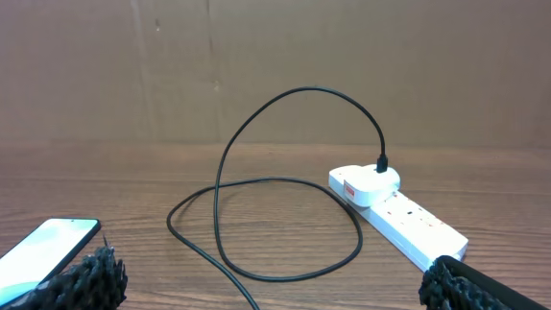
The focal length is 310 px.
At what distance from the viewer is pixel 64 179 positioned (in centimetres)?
52.3

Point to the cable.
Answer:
[265,192]

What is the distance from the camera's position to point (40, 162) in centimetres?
58.6

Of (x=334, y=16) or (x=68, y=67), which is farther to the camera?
(x=68, y=67)

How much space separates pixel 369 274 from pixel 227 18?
47.1 centimetres

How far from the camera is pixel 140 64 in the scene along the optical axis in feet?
1.98

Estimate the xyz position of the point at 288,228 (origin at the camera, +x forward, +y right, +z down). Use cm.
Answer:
(39.3, 1.7, 9.3)

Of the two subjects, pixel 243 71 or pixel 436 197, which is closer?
pixel 436 197

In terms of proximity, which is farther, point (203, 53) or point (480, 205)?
point (203, 53)

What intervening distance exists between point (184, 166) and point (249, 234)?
22.6 cm

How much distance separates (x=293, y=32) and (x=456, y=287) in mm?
536

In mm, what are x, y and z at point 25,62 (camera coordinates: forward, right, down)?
(625, -498, -183)

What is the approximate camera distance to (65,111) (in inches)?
25.97

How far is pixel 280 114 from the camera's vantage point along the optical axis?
0.62 m

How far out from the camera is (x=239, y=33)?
563mm

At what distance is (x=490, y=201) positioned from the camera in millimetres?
435

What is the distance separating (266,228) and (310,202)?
83 millimetres

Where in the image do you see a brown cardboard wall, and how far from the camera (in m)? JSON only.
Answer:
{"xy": [285, 51], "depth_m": 0.568}

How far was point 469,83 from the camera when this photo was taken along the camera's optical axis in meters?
0.56
